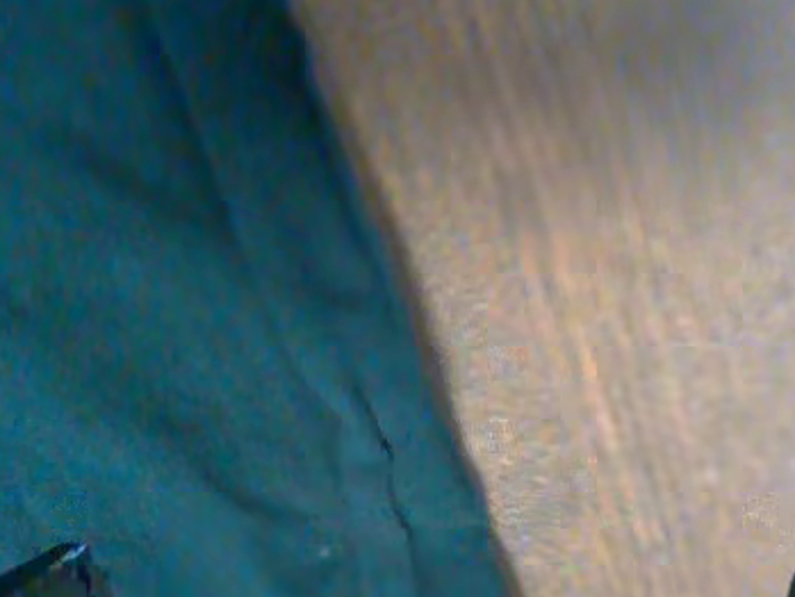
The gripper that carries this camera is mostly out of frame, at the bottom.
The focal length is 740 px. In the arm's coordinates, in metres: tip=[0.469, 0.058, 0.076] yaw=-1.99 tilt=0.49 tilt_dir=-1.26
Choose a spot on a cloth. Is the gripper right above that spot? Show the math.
Cloth: at (69, 345)
Going straight down, the gripper lands at: (315, 431)
Gap right in the image ≈ -0.050 m
Gap up in the image ≈ 0.022 m
Image right, in the arm's axes = (cos(yaw), sin(yaw)) = (cos(-1.99), sin(-1.99)) = (-0.407, -0.913)
Image up, in the arm's axes = (-sin(yaw), cos(yaw)) = (0.913, -0.407)
Move = gap right · image right + gap up · image up = -0.050 · (-0.407, -0.913) + 0.022 · (0.913, -0.407) = (0.040, 0.037) m
Target = tip + move = (0.469, 0.058) + (0.040, 0.037) = (0.509, 0.095) m
Length of the move = √(0.040² + 0.037²) = 0.054 m
Lined up (within 0.02 m)? 0.054 ≥ 0.02, so no
